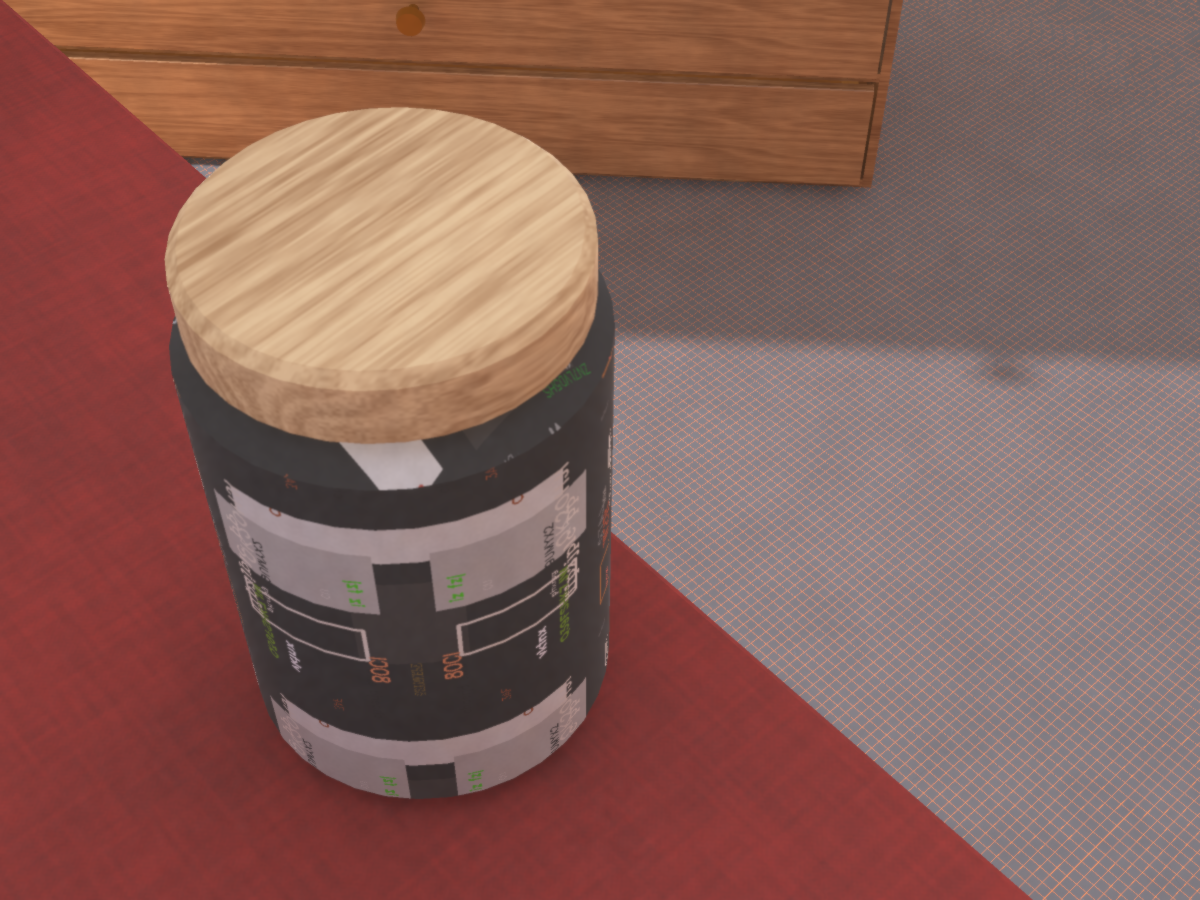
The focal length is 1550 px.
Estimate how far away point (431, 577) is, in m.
0.245
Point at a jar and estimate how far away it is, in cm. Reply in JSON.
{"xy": [404, 439], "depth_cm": 22.5}
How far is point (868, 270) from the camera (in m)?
1.500
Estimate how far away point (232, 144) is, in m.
1.580
